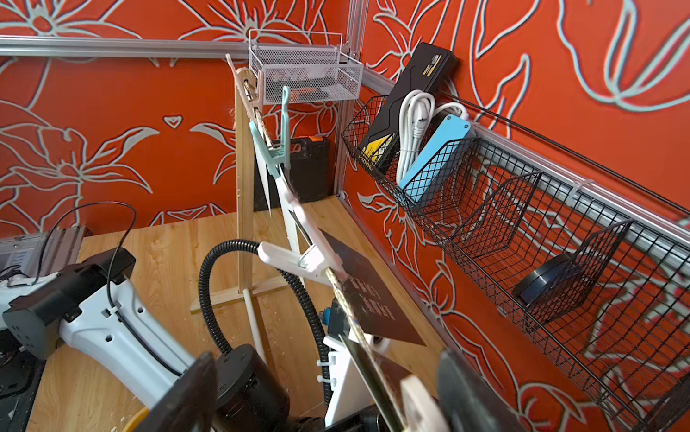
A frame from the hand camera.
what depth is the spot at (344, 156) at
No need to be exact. 1.01 m
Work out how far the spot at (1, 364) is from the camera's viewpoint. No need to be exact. 0.51 m
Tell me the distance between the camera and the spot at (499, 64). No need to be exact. 0.50 m
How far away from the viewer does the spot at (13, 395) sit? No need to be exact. 0.49 m
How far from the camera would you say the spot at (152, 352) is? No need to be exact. 0.32 m
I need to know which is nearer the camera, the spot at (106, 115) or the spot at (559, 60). The spot at (559, 60)
